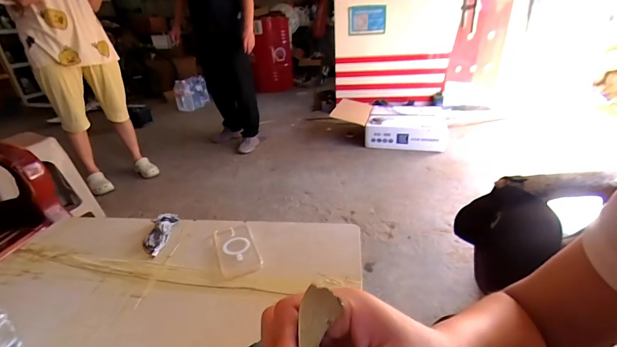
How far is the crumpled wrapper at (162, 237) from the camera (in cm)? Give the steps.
Opposite edges: (174, 213), (150, 255)
Physical span ≈ 11.3 cm
Apparent span = √((174 − 150)² + (255 − 213)²) = 48 px
Focal length ≈ 310 px
Distance = focal length × physical span ÷ apparent span = 310 × 11.3 ÷ 48 = 73.0 cm
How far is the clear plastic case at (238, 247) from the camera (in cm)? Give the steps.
Opposite edges: (231, 226), (244, 275)
Physical span ≈ 10.8 cm
Apparent span = √((244 − 231)² + (275 − 226)²) = 51 px
Distance = focal length × physical span ÷ apparent span = 310 × 10.8 ÷ 51 = 65.6 cm
